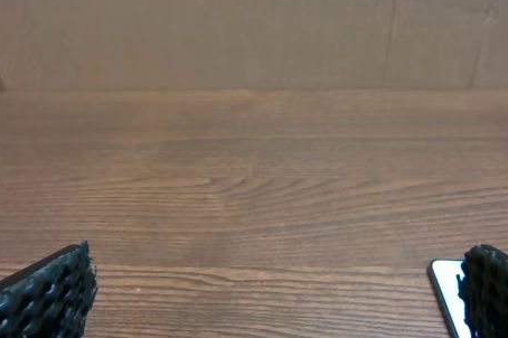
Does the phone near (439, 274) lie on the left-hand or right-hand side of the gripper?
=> It's right for the phone near (439, 274).
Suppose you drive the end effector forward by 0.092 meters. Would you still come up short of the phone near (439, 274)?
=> yes
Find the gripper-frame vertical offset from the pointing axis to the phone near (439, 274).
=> That's 0.143 meters down, gripper frame.
